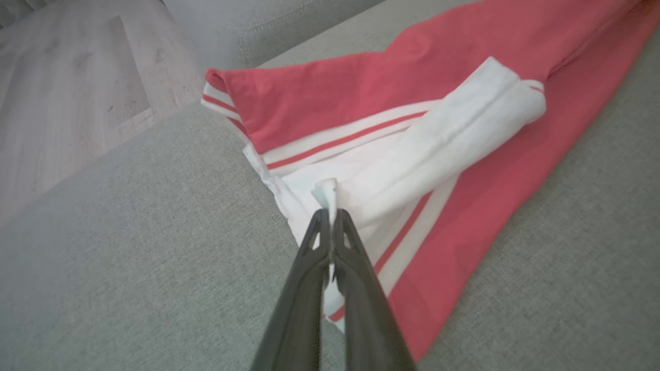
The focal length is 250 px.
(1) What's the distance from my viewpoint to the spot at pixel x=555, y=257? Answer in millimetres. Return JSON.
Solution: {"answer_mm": 121}
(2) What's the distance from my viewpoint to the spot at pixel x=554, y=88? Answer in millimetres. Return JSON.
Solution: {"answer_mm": 158}
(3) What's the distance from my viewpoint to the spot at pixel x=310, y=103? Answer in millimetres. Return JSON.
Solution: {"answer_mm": 153}
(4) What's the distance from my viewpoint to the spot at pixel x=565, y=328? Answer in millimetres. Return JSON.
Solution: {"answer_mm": 108}
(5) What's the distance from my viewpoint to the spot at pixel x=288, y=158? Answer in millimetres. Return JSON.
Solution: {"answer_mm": 154}
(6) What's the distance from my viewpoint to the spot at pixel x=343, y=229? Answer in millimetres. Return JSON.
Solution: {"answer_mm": 92}
